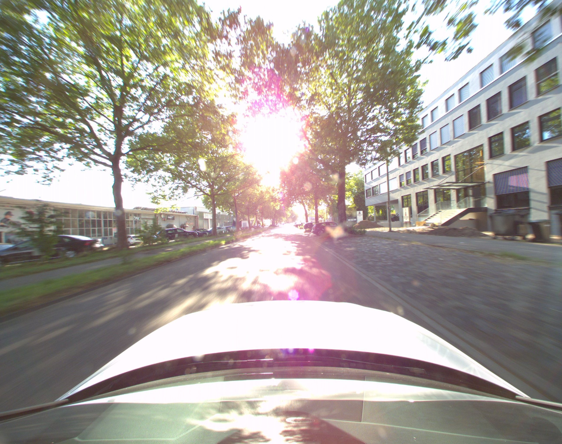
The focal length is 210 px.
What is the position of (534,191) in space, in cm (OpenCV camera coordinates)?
(1802, -205, 1519)

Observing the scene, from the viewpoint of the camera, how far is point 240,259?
28.9 ft

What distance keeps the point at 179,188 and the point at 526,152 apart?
3160 cm

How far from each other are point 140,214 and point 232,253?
32841 millimetres

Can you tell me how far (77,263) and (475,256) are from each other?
50.4 feet

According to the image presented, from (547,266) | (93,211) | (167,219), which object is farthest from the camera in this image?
(167,219)

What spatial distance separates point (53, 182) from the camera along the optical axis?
46.7ft

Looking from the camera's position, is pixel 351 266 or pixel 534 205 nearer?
pixel 351 266

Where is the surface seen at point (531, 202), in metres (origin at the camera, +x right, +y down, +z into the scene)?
(18.01, -1.32, 15.39)

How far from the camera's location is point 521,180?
16093mm

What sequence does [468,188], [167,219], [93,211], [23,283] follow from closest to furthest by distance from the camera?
[23,283], [468,188], [93,211], [167,219]

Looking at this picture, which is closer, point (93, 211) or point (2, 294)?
point (2, 294)

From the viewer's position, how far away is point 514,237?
10010 mm

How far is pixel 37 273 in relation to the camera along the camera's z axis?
744cm

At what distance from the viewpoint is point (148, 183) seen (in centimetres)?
2265

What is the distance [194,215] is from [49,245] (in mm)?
48529

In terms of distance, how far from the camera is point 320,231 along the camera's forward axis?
18.6m

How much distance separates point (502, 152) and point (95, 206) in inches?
1696

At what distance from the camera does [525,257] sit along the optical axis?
5912 mm

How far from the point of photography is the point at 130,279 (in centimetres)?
656

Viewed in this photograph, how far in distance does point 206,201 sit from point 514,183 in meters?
39.0

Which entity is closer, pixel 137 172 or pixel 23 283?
pixel 23 283

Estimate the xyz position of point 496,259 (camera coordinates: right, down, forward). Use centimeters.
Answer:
(626, 113, 622)
